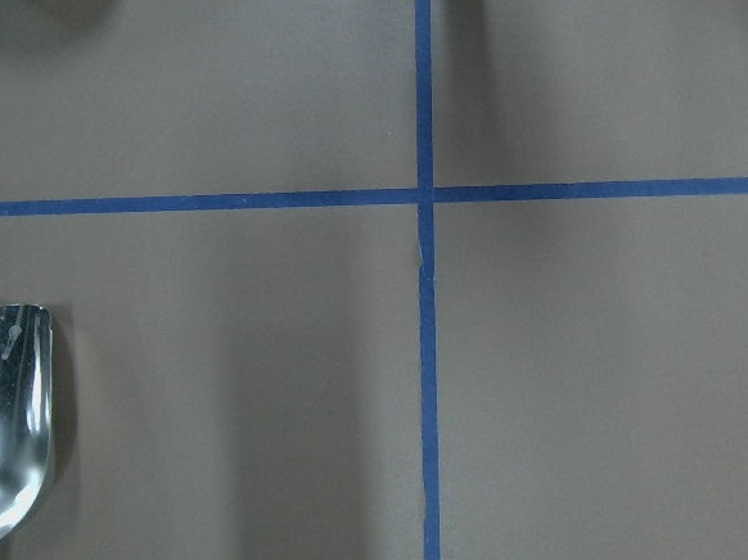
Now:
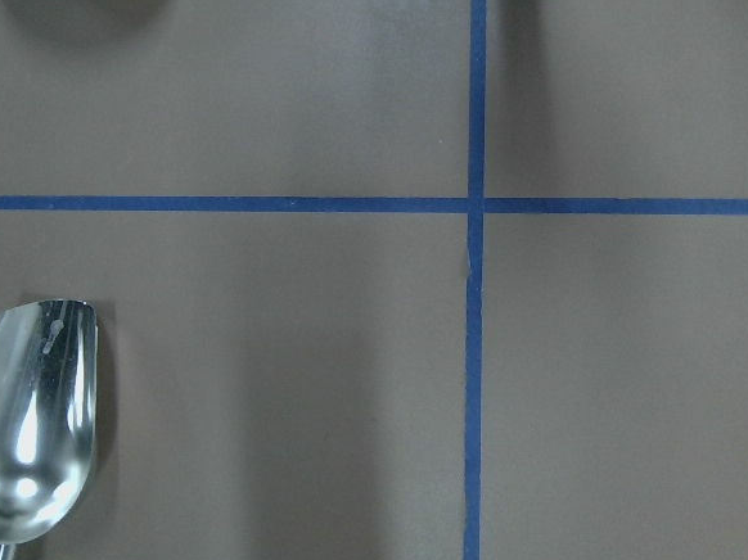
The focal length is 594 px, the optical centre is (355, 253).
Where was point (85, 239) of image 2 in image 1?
[40, 243]
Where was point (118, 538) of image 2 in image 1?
[83, 540]
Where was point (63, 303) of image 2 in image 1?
[20, 308]
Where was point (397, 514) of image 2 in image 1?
[358, 506]
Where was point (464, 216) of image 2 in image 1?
[414, 207]
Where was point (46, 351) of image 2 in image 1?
[5, 356]
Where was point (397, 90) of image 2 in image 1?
[345, 84]
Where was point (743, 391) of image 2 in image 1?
[696, 370]
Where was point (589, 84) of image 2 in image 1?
[533, 70]
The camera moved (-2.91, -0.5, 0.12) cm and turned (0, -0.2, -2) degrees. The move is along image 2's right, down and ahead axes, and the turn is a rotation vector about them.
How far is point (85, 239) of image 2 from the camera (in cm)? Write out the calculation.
Match in image 1: (40, 243)
Lens distortion: small
Corrected for the turn = (40, 243) rotated by (0, 0.2, 2) degrees = (43, 232)
Disparity in x = 43 - 85 = -42 px
Pixels from centre = 43 - 355 = -312 px
Depth = (focal length × move right - pixels from centre × move ahead) / disparity = (594 × (-2.91) - (-312) × 0.12) / (-42) = (-1728.54 - (-37.44)) / (-42) = -1691.1 / (-42) = 40.3 cm
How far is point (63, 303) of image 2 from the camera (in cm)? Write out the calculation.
Match in image 1: (20, 308)
Lens distortion: small
Corrected for the turn = (20, 308) rotated by (0, 0.2, 2) degrees = (21, 296)
Disparity in x = 21 - 63 = -42 px
Pixels from centre = 21 - 355 = -334 px
Depth = (focal length × move right - pixels from centre × move ahead) / disparity = (594 × (-2.91) - (-334) × 0.12) / (-42) = (-1728.54 - (-40.08)) / (-42) = -1688.46 / (-42) = 40.2 cm
